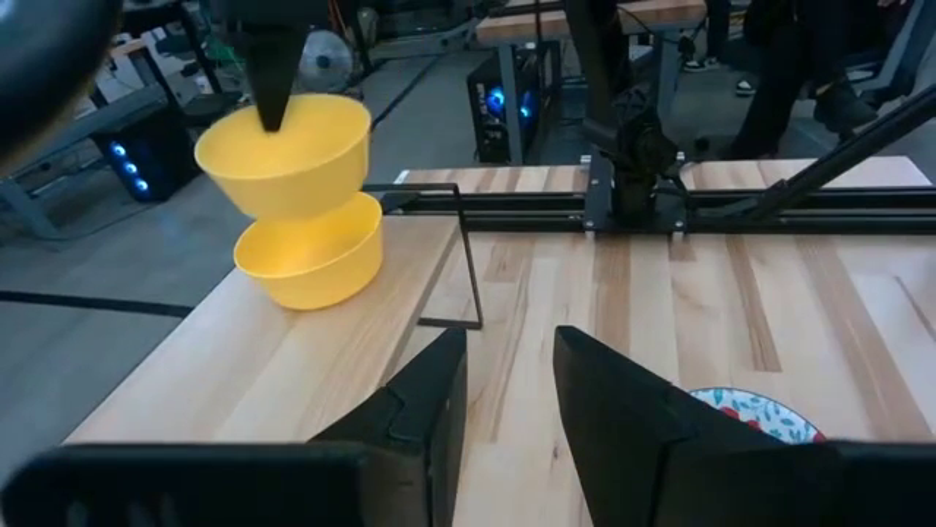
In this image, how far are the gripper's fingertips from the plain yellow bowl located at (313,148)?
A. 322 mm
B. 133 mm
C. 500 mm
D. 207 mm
A.
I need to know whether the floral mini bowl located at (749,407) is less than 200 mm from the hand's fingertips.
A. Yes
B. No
B.
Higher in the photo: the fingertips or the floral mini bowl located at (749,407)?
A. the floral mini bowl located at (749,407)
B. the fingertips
B.
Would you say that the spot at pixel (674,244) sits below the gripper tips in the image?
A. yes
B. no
B.
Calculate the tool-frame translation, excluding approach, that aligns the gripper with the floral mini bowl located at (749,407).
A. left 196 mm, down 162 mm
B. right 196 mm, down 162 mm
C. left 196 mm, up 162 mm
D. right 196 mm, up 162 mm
B.
